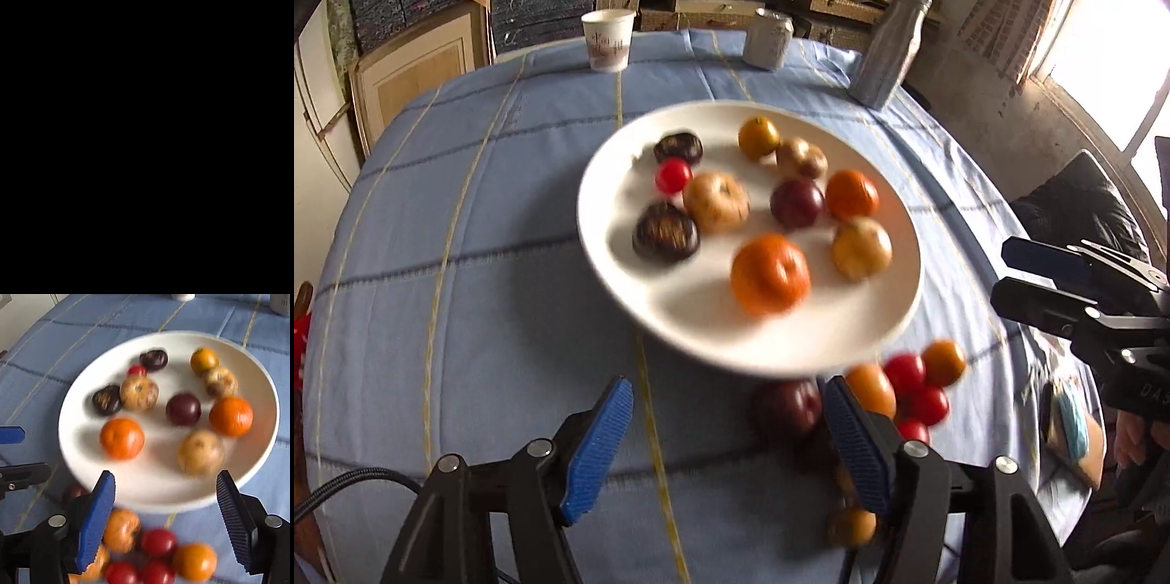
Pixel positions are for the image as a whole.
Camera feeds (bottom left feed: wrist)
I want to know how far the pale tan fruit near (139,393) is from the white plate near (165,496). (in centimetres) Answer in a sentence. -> The distance of the pale tan fruit near (139,393) from the white plate near (165,496) is about 12.2 centimetres.
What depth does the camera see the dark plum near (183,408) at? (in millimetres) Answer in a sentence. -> The dark plum near (183,408) lies at roughly 251 millimetres from the camera.
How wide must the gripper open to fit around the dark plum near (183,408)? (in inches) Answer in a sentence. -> The estimated width of the dark plum near (183,408) is 1.5 inches.
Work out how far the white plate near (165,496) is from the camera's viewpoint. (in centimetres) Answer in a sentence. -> Looking through the camera, the white plate near (165,496) is about 21.8 centimetres away.
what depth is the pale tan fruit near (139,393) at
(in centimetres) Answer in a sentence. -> The camera is separated from the pale tan fruit near (139,393) by 27.4 centimetres.
